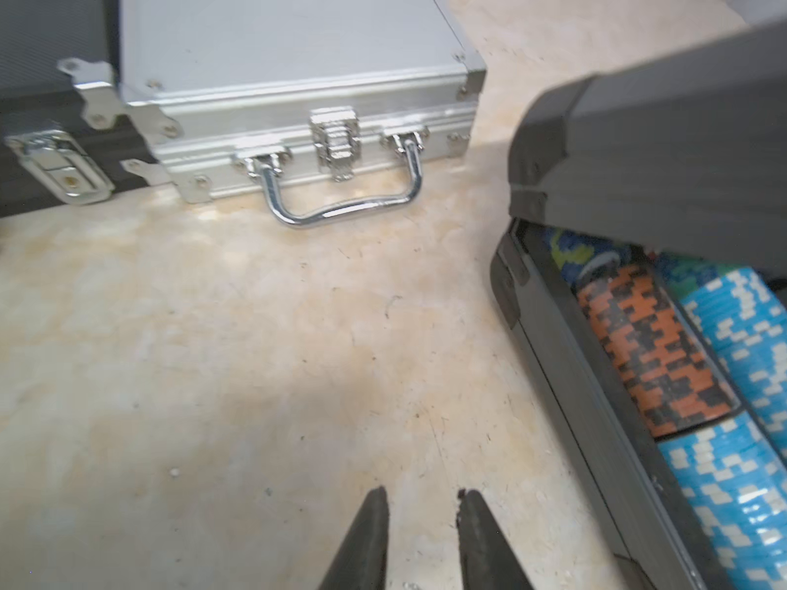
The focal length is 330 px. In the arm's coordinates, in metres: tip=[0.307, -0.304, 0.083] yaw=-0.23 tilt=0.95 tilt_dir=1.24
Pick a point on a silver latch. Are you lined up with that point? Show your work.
Silver latch: pixel (50, 152)
Spot straight below the gripper: (387, 487)
Error right in the picture ~ -0.178 m
Error up in the picture ~ 0.142 m
Picture right, in the arm's axes = (cos(yaw), sin(yaw)) = (cos(-0.23), sin(-0.23)) = (0.974, -0.228)
Picture up, in the arm's axes = (-sin(yaw), cos(yaw)) = (0.228, 0.974)
Move = error right * picture right + error up * picture up = -0.178 * (0.974, -0.228) + 0.142 * (0.228, 0.974) = (-0.141, 0.179) m
Target = tip + move = (0.307, -0.304) + (-0.141, 0.179) = (0.166, -0.125) m
Length of the move = sqrt((-0.141)**2 + 0.179**2) = 0.228 m
Lined up (within 0.02 m)? 0.228 >= 0.02, so no
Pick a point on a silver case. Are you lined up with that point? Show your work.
Silver case: pixel (237, 68)
Spot straight below the gripper: (387, 487)
Error right in the picture ~ -0.090 m
Error up in the picture ~ 0.187 m
Picture right, in the arm's axes = (cos(yaw), sin(yaw)) = (cos(-0.23), sin(-0.23)) = (0.974, -0.228)
Picture up, in the arm's axes = (-sin(yaw), cos(yaw)) = (0.228, 0.974)
Move = error right * picture right + error up * picture up = -0.090 * (0.974, -0.228) + 0.187 * (0.228, 0.974) = (-0.045, 0.203) m
Target = tip + move = (0.307, -0.304) + (-0.045, 0.203) = (0.262, -0.101) m
Length of the move = sqrt((-0.045)**2 + 0.203**2) = 0.208 m
Lined up (within 0.02 m)? 0.208 >= 0.02, so no
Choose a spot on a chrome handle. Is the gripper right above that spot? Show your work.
Chrome handle: pixel (263, 166)
Spot straight below the gripper: (387, 487)
Error right in the picture ~ -0.081 m
Error up in the picture ~ 0.161 m
Picture right, in the arm's axes = (cos(yaw), sin(yaw)) = (cos(-0.23), sin(-0.23)) = (0.974, -0.228)
Picture up, in the arm's axes = (-sin(yaw), cos(yaw)) = (0.228, 0.974)
Move = error right * picture right + error up * picture up = -0.081 * (0.974, -0.228) + 0.161 * (0.228, 0.974) = (-0.042, 0.175) m
Target = tip + move = (0.307, -0.304) + (-0.042, 0.175) = (0.265, -0.129) m
Length of the move = sqrt((-0.042)**2 + 0.175**2) = 0.180 m
Lined up (within 0.02 m)? 0.180 >= 0.02, so no
